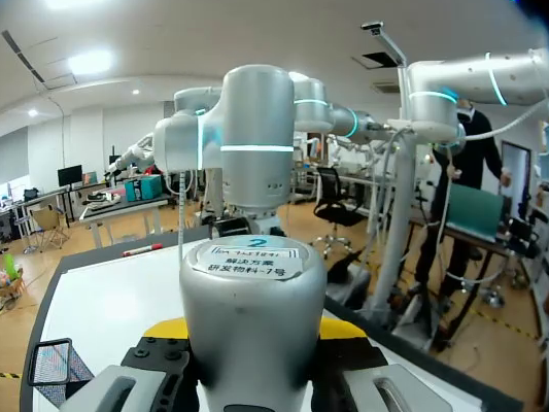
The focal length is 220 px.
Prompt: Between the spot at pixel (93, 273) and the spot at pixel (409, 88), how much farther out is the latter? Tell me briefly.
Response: I'd say 0.31 meters.

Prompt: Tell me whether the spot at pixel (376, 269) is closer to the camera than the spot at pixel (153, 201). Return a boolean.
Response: false

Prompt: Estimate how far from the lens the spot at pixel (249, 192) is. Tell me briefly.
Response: Roughly 0.27 meters.

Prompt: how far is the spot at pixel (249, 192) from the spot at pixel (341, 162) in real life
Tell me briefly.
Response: I get 3.88 meters.

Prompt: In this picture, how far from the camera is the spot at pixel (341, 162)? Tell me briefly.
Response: The camera is 3.84 meters from the spot at pixel (341, 162).

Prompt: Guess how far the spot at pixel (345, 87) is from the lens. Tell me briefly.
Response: Roughly 4.04 meters from the viewpoint.

